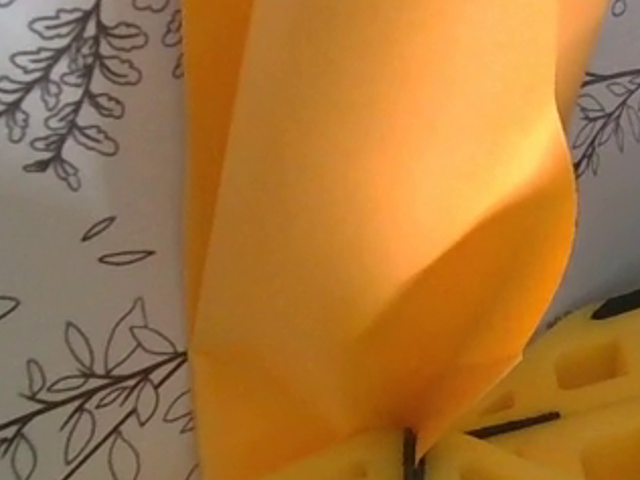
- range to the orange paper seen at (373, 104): 72 millimetres
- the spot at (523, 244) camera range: 84 millimetres
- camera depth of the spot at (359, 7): 69 millimetres
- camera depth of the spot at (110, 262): 87 millimetres
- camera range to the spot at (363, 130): 74 millimetres
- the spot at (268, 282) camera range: 83 millimetres
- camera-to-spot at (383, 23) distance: 69 millimetres
